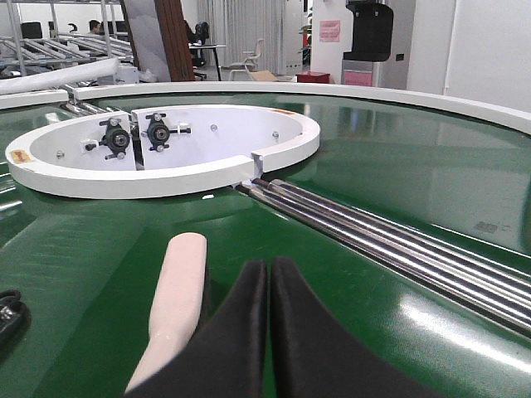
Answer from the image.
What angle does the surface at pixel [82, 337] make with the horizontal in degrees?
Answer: 0
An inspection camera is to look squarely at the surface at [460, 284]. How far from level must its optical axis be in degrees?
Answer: 89
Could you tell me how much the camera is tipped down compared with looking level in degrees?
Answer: 23
